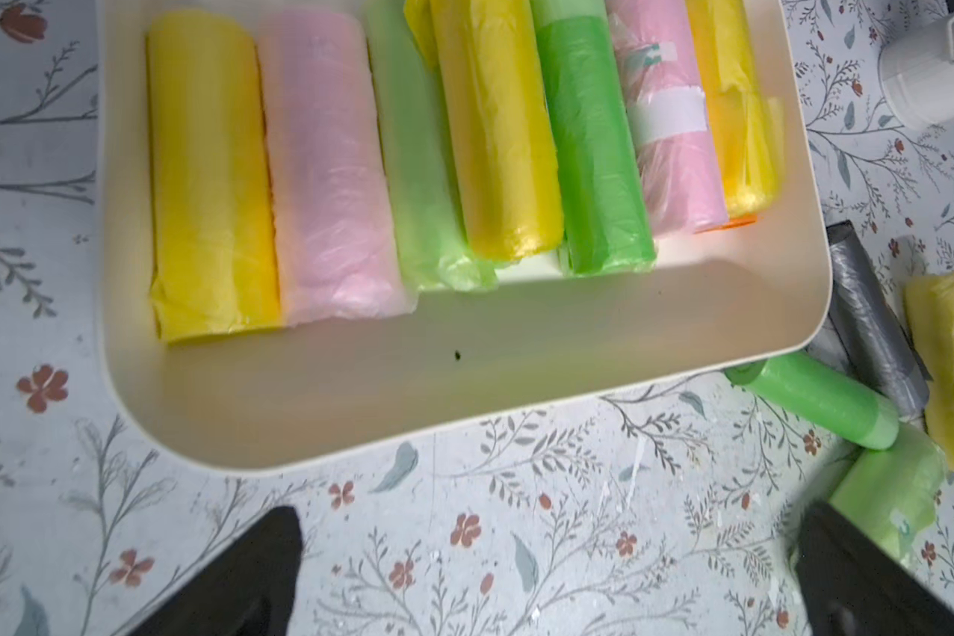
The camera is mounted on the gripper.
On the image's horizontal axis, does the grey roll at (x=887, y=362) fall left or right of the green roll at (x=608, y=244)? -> Right
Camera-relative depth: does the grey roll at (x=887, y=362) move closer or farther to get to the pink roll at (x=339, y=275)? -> Closer
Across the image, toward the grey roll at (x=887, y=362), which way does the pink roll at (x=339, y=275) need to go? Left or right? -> Right
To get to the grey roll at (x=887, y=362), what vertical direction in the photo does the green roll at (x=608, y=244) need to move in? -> Down
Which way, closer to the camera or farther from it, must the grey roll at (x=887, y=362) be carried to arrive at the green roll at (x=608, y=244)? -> Closer
